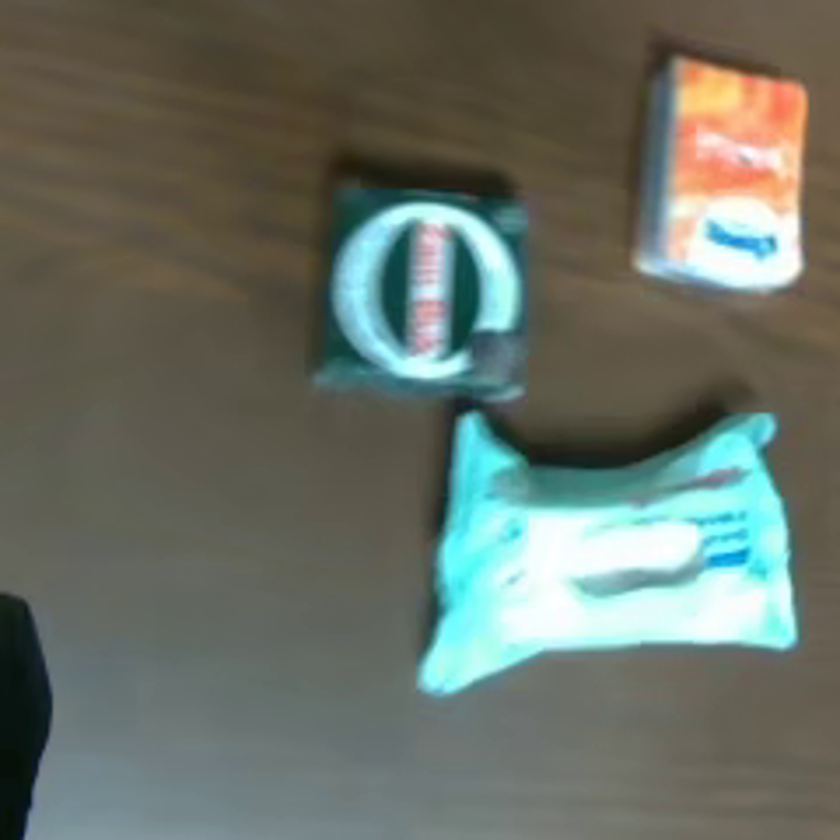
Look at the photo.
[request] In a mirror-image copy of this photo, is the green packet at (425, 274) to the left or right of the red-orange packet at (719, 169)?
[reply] right
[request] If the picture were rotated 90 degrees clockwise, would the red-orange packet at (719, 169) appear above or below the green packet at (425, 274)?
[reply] below
